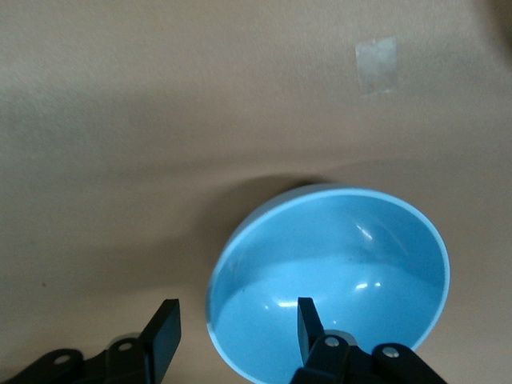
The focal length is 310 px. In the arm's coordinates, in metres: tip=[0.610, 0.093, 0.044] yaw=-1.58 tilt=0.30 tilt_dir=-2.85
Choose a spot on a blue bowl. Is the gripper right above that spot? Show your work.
Blue bowl: pixel (356, 250)
Where the gripper would land: (237, 276)
Offset right in the image: about 0.079 m
Offset up in the image: about 0.009 m
Image right, in the arm's axes = (cos(yaw), sin(yaw)) = (cos(-1.58), sin(-1.58)) = (-0.009, -1.000)
Image up, in the arm's axes = (-sin(yaw), cos(yaw)) = (1.000, -0.009)
Move = offset right * image right + offset up * image up = 0.079 * (-0.009, -1.000) + 0.009 * (1.000, -0.009) = (0.008, -0.079) m
New position = tip + move = (0.610, 0.093) + (0.008, -0.079) = (0.618, 0.014) m
Length of the move = sqrt(0.008^2 + (-0.079)^2) = 0.079 m
Lined up (within 0.02 m)? 0.079 >= 0.02, so no
